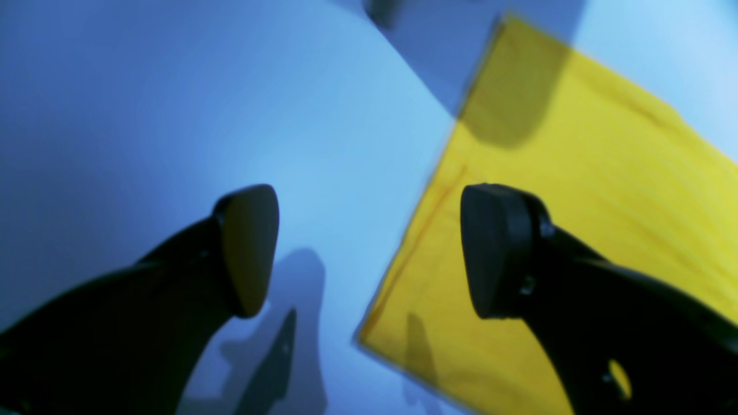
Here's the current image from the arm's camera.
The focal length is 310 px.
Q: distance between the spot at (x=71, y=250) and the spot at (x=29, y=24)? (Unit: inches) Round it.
Approximately 7 in.

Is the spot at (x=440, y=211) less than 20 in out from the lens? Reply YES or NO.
YES.

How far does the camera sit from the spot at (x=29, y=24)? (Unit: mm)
Approximately 226 mm.

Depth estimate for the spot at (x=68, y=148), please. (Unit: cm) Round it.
Approximately 21 cm.

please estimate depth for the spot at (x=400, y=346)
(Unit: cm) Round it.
Approximately 21 cm.

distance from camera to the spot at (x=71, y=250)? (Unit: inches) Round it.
Approximately 8 in.

